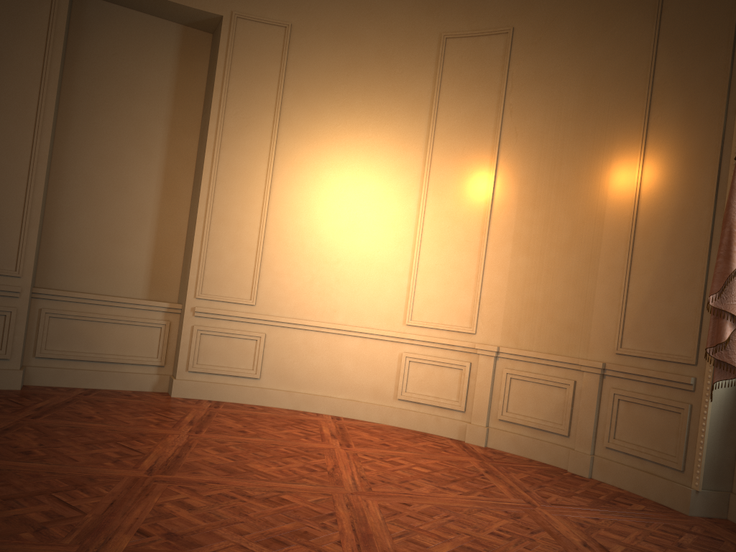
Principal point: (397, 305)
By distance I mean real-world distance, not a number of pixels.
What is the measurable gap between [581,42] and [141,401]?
4.94 meters

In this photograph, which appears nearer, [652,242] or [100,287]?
[652,242]

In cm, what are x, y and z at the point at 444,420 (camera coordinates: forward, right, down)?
(583, 43, 105)

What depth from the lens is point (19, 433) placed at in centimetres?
408

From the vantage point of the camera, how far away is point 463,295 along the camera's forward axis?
5.87 metres

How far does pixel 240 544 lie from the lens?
8.91 ft

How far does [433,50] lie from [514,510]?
14.4ft

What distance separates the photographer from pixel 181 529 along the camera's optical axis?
2.80 meters

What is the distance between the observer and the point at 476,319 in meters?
5.76

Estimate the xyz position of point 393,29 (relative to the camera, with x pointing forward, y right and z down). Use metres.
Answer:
(6.27, -0.04, -2.71)

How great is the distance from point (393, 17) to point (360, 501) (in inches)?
188

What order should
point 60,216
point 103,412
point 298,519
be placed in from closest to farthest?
point 298,519 < point 103,412 < point 60,216

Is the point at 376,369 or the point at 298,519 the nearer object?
the point at 298,519

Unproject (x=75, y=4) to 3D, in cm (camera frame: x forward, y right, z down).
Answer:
(608, -307, -287)

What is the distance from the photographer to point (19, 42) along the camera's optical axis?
535 centimetres

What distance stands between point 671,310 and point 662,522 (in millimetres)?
1454

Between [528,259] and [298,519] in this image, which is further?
[528,259]

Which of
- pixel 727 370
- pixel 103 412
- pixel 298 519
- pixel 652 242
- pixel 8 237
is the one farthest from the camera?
pixel 8 237

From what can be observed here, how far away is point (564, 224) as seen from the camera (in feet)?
17.5

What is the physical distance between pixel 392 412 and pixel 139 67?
4244 millimetres

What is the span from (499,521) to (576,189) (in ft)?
9.65

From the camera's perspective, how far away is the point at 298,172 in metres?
6.32

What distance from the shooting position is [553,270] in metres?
5.37
